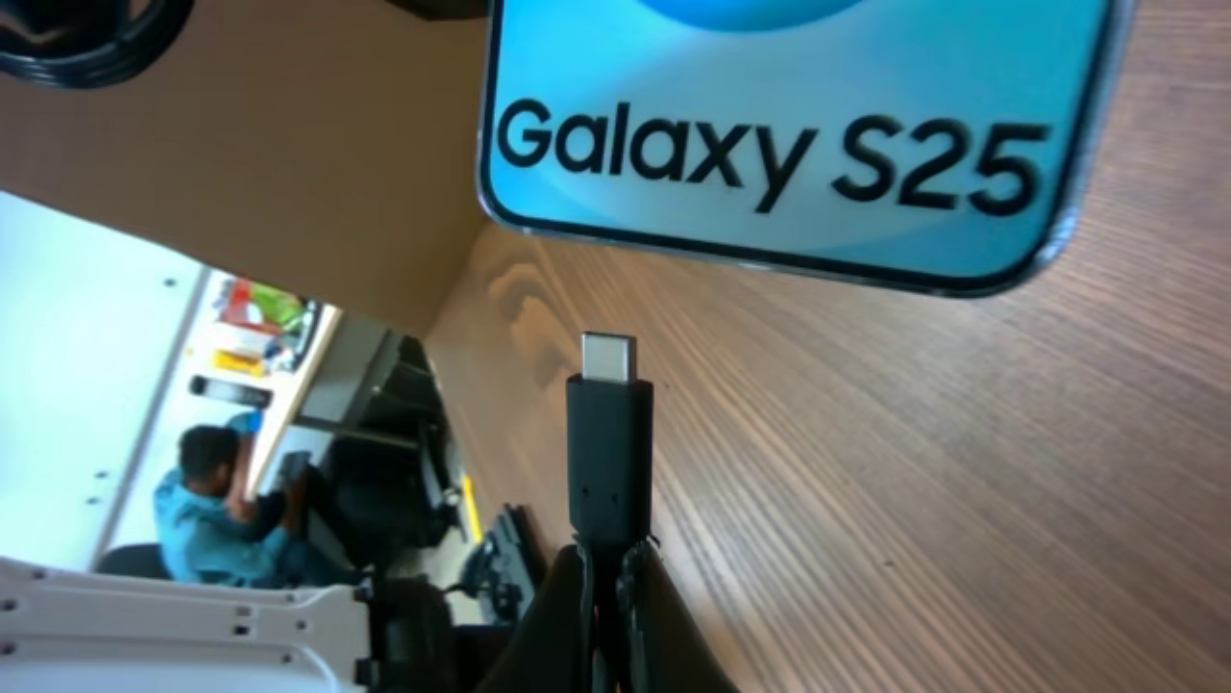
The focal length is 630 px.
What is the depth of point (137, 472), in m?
2.244
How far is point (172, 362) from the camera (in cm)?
211.9
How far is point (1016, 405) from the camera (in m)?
0.275
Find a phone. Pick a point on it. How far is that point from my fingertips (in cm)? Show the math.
Where the fingertips would meet: pixel (608, 574), depth ~ 9.5 cm
Phone: pixel (849, 141), depth ~ 6.5 cm
Forward = object depth - fingertip depth = 6.5 - 9.5 = -3.0 cm
Right of the fingertips ~ 2.5 cm
Down from the fingertips ~ -5.6 cm
Straight-line distance = sqrt(forward**2 + right**2 + down**2) = sqrt((-3.0)**2 + 2.5**2 + (-5.6)**2) = 6.8 cm
